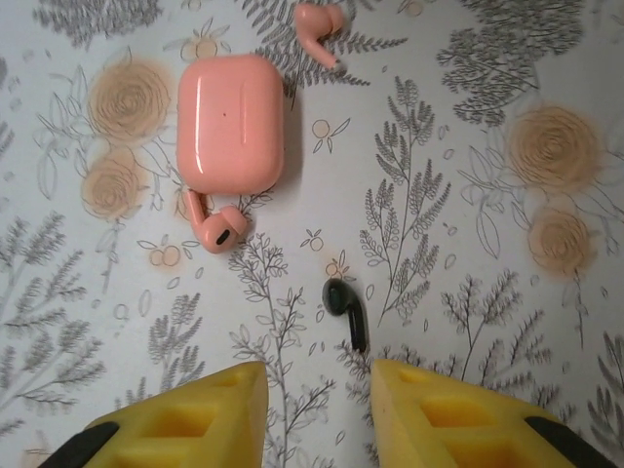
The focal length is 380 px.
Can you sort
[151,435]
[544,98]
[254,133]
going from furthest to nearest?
1. [544,98]
2. [254,133]
3. [151,435]

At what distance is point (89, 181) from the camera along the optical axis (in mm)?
172

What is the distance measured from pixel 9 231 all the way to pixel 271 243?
0.119 meters

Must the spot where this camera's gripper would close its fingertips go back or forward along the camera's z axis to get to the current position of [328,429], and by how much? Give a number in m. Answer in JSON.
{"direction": "forward", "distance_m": 0.064}

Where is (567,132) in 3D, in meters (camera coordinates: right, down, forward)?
(0.114, -0.046, 0.170)

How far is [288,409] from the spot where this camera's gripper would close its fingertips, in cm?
7.6

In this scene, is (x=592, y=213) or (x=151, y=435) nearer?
(x=151, y=435)

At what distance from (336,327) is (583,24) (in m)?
0.180

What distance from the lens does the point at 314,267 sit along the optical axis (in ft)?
0.542

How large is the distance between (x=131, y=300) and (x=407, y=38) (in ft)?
0.567

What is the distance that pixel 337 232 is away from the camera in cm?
16.7

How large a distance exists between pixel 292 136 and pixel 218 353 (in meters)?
0.101

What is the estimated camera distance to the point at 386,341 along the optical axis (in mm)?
161

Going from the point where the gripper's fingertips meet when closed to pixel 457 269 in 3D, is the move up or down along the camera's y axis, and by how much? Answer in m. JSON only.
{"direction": "up", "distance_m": 0.020}

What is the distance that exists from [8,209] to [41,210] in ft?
0.051

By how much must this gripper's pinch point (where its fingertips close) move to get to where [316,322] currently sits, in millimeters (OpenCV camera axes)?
(-1, 2, 69)

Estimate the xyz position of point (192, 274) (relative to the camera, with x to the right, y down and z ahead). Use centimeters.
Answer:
(-5.3, 1.8, 16.6)

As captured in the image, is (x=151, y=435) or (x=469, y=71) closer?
(x=151, y=435)

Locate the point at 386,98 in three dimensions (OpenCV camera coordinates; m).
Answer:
(0.033, -0.061, 0.173)

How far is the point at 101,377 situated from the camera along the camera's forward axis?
0.162m

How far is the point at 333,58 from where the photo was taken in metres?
0.171

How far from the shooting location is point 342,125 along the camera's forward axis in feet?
0.566

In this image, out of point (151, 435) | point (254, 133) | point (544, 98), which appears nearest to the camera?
point (151, 435)

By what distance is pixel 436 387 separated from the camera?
74 millimetres

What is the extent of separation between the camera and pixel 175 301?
16.5cm

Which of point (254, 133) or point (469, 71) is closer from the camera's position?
point (254, 133)

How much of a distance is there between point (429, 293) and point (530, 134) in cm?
8.6
